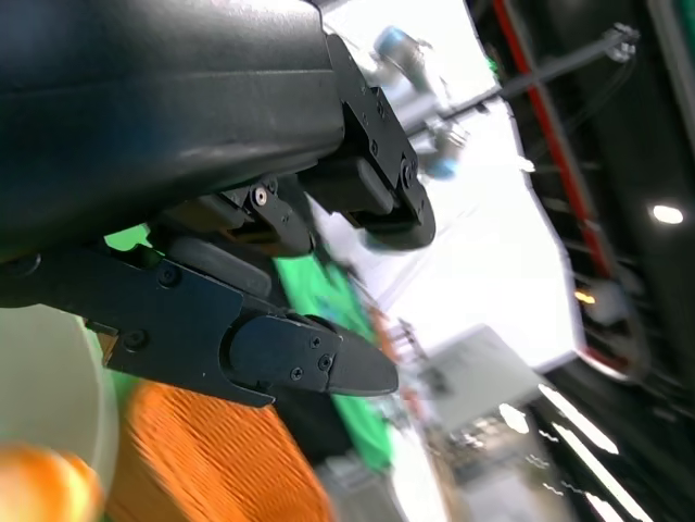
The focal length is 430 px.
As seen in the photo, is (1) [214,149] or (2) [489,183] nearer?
(1) [214,149]

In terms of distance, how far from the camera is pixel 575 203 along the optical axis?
414.6 cm

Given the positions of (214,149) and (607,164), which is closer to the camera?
(214,149)

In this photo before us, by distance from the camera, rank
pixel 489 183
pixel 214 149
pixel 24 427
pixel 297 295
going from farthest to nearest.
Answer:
1. pixel 489 183
2. pixel 297 295
3. pixel 24 427
4. pixel 214 149

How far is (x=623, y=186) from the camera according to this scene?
375.2 cm

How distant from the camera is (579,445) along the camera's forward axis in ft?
17.794

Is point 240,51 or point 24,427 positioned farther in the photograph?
point 24,427

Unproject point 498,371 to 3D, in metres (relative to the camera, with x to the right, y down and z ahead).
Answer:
(0.476, 0.360, 1.395)

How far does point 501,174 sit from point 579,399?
4.620 metres

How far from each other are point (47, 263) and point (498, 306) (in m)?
2.233

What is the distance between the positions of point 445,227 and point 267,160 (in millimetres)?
2055

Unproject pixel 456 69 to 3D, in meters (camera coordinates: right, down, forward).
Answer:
(0.444, -0.842, 1.841)

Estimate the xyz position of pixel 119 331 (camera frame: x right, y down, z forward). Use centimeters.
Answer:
(-4.6, 1.4, 8.3)

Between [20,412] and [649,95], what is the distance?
387.9cm

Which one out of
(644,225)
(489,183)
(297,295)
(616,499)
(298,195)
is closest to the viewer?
(297,295)

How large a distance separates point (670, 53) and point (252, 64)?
3565 mm

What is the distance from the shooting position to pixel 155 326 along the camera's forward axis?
88 millimetres

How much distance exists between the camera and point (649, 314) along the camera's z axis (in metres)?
4.238

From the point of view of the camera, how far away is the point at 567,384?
5523 millimetres

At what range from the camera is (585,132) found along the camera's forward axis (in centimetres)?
383.5

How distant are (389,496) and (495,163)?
1.525 meters

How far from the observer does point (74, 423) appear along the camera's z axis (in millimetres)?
310

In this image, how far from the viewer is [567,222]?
466.0 cm
